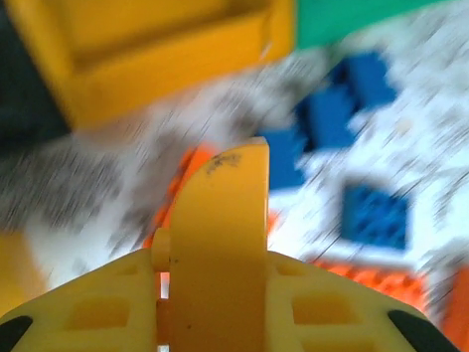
(1) Supposing the image were spun a quarter turn four times, would the blue brick seen at x=374, y=215 lie to the right or left of the yellow lego seen at x=245, y=306?
Solution: right
(2) Which of the yellow lego seen at x=245, y=306 or the blue brick seen at x=374, y=215 does not have the other one to its right, from the camera's view?
Solution: the blue brick
